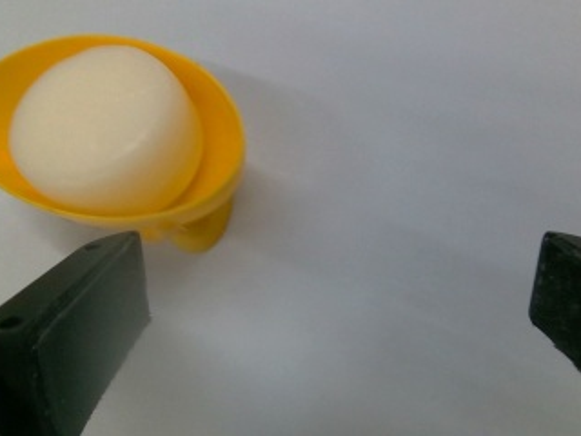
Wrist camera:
Camera-wise, pixel column 480, row 418 or the counter at pixel column 416, row 137, which is closer?

pixel column 480, row 418

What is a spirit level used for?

It is used to check whether a surface is level or upright.

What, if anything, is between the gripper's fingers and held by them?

The gripper isn't holding anything.

How much extra distance from the camera does pixel column 556, row 51 have compared with pixel column 471, row 273? Use cm.

2.8 cm

From the camera, how far is pixel column 429, row 217? Use cm.

17.1 cm

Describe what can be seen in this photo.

A yellow-orange cup on a short foot holds a smooth, white, egg-like object. It sits on a plain pale surface, in the upper left of the view. Two dark gripper fingers show at the left and right edges.

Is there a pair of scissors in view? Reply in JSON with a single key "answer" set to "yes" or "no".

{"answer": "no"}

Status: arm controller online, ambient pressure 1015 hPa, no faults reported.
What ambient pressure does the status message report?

1015 hPa

Estimate the camera's range to the orange bowl at pixel column 216, row 137. Use cm.

15.8 cm

